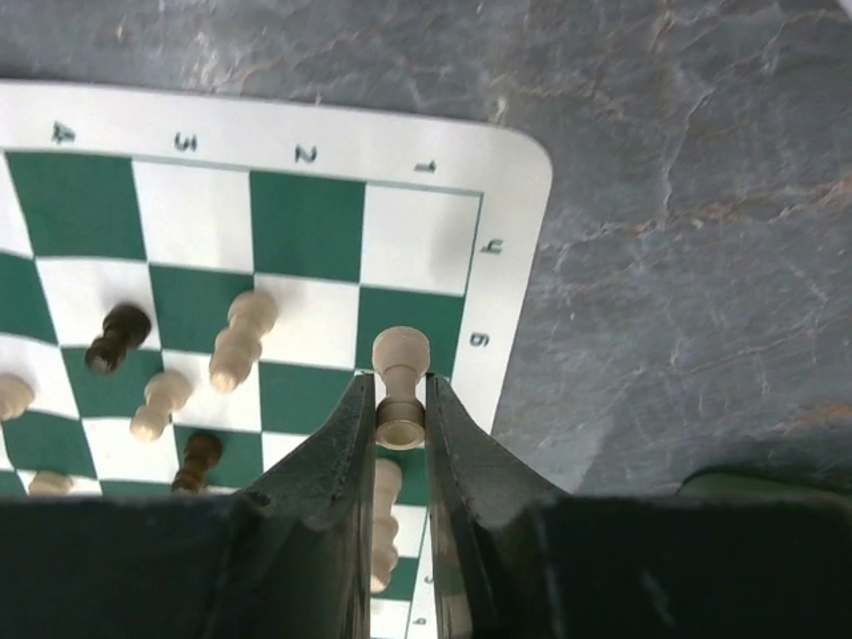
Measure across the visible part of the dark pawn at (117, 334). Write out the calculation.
Real span ≈ 2.7 cm
Edges: (87, 365), (142, 310)
Span in the image = √((142 − 87)² + (365 − 310)²) = 78 px
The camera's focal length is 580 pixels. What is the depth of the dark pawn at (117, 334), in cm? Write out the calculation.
Distance = focal length × real span / span in the image = 580 × 2.7 / 78 = 20.1 cm
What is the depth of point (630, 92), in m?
0.167
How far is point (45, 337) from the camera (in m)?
0.215
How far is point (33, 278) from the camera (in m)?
0.202
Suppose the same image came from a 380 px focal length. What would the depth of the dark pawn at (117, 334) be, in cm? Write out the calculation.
Distance = focal length × real span / span in the image = 380 × 2.7 / 78 = 13.2 cm
